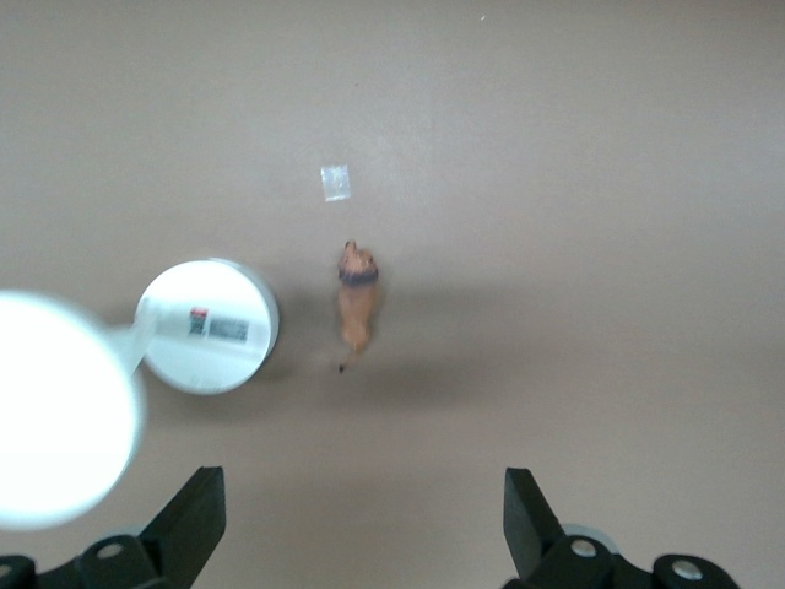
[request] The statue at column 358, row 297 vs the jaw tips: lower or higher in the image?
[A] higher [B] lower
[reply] [A]
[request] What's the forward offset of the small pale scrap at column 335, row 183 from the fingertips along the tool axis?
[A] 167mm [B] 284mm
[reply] [B]
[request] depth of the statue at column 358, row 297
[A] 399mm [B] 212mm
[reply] [A]
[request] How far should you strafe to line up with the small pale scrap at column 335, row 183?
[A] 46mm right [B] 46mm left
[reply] [B]
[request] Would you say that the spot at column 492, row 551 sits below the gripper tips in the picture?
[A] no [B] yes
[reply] [B]
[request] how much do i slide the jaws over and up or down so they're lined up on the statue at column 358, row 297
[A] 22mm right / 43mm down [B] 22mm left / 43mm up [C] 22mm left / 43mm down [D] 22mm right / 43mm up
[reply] [B]
